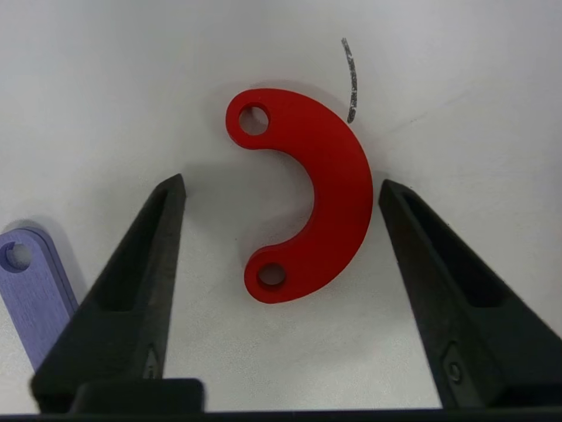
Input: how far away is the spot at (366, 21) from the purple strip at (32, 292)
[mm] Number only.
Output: 133
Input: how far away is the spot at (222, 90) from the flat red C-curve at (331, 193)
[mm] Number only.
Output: 46
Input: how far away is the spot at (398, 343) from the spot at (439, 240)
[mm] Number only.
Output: 52
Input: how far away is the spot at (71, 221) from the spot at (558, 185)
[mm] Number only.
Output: 162
